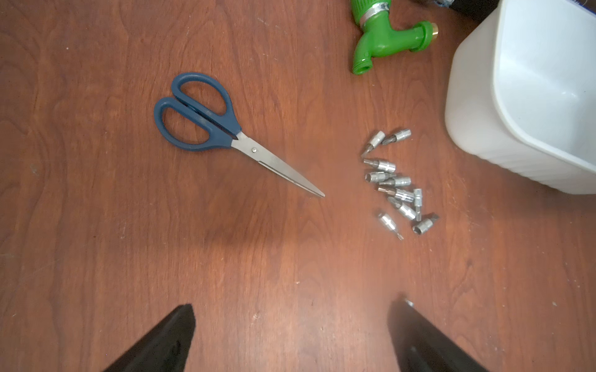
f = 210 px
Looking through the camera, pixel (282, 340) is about 7.4 in away.
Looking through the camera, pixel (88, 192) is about 6.7 in away.
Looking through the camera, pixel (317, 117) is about 8.5 in away.
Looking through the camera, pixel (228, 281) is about 7.2 in away.
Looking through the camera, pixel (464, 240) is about 9.3 in away.
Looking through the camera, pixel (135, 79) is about 7.4 in away.
